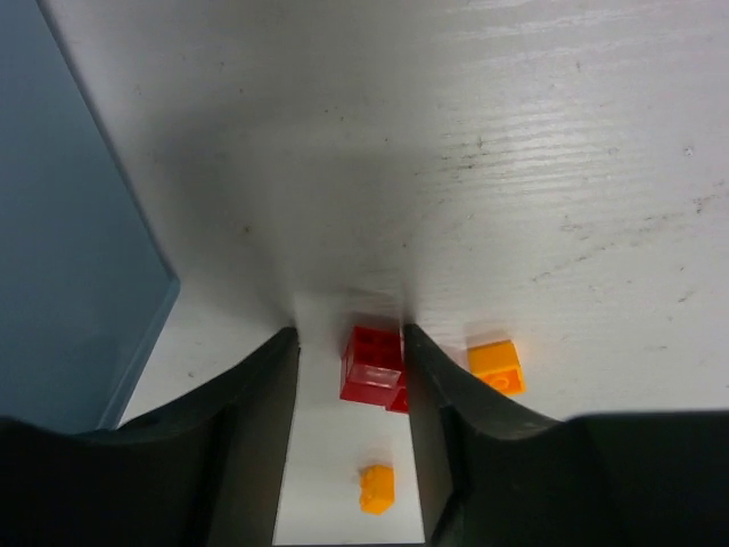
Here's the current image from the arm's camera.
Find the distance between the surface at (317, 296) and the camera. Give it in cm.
approximately 14.1 centimeters

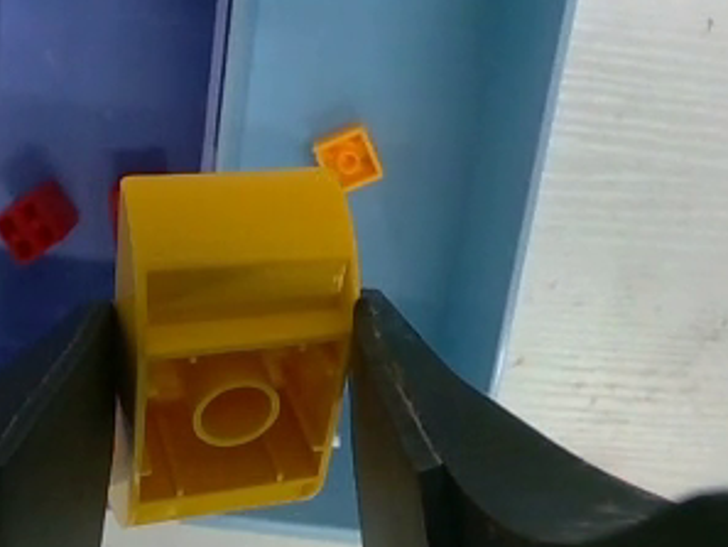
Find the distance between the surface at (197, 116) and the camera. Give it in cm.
approximately 28.1 centimeters

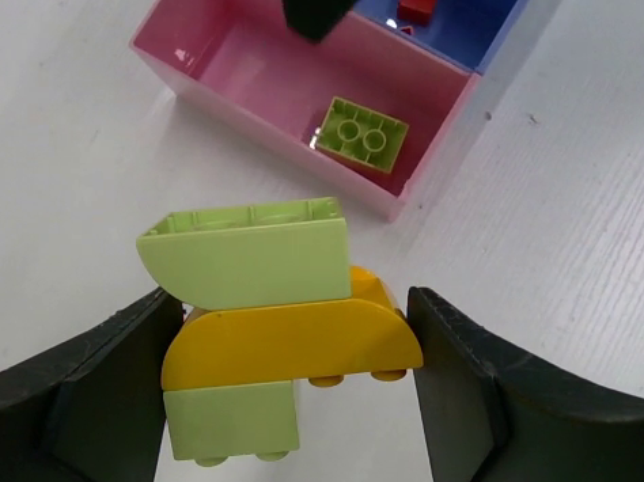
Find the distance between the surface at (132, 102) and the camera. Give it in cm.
approximately 34.8 centimeters

